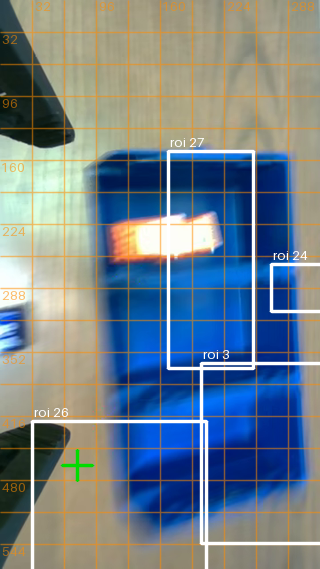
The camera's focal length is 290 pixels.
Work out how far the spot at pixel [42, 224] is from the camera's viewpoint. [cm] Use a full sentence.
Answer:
The estimated depth of the spot at pixel [42, 224] from the camera is 26.3 centimetres.
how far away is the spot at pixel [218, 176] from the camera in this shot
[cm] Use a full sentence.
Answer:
From the viewpoint of this photo, the spot at pixel [218, 176] is 25.8 centimetres away.
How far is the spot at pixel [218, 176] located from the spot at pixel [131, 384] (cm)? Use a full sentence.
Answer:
Measured point to point, the spot at pixel [218, 176] and the spot at pixel [131, 384] are 20.2 centimetres apart.
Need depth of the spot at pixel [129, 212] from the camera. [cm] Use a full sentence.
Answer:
From where the picture was taken, the spot at pixel [129, 212] is about 27.7 centimetres away.
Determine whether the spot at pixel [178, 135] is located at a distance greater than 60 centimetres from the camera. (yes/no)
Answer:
No
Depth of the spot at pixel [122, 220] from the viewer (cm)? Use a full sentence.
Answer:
The distance from the camera to the spot at pixel [122, 220] is 27.5 centimetres.
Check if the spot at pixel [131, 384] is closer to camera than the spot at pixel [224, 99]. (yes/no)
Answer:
Yes
